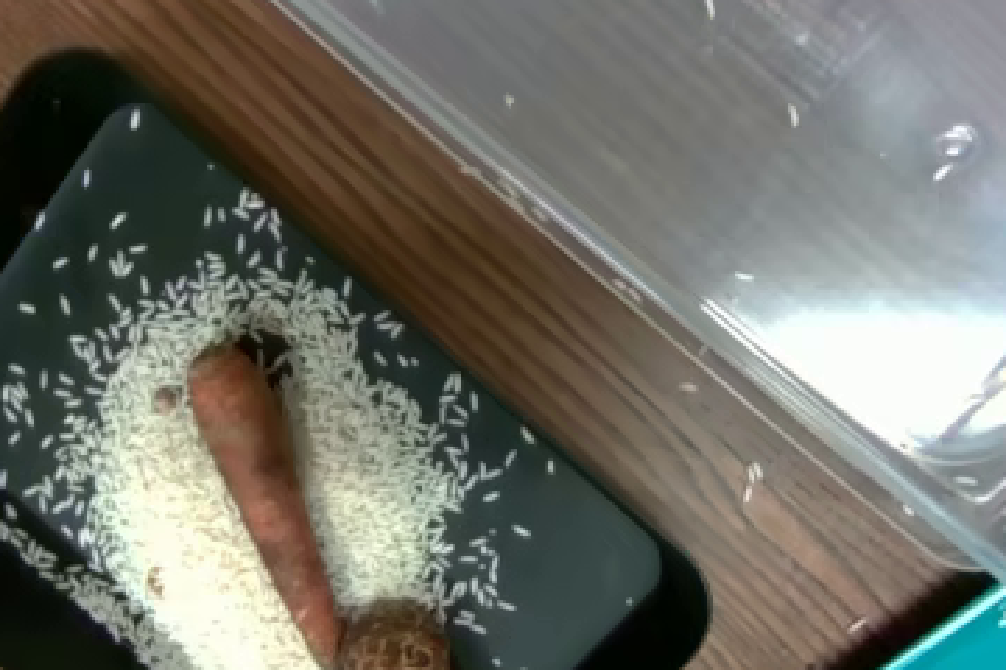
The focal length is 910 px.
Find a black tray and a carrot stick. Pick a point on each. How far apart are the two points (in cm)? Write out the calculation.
Black tray: at (82, 149), depth ≈ 31.0 cm
Carrot stick: at (238, 414), depth ≈ 29.8 cm
Offset across the image ≈ 10.7 cm
Depth offset = 31.0 - 29.8 = 1.2 cm
Distance = sqrt(offset across the image^2 + depth offset^2) = sqrt(10.7^2 + 1.2^2) = 10.8 cm
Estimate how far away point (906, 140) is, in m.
0.274
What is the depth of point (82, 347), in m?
0.325
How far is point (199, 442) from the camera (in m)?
0.322
